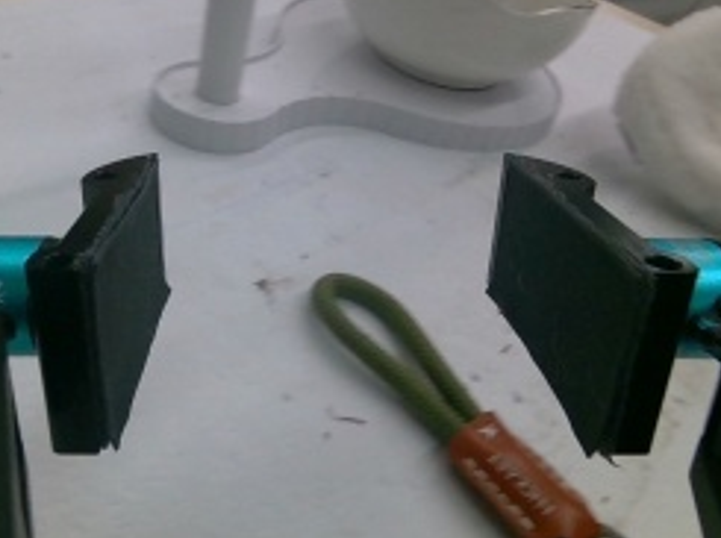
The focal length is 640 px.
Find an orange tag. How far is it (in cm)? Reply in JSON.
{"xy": [537, 501], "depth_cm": 16.0}
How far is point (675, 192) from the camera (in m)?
0.307
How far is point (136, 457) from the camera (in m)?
0.163
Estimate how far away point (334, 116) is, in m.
0.313
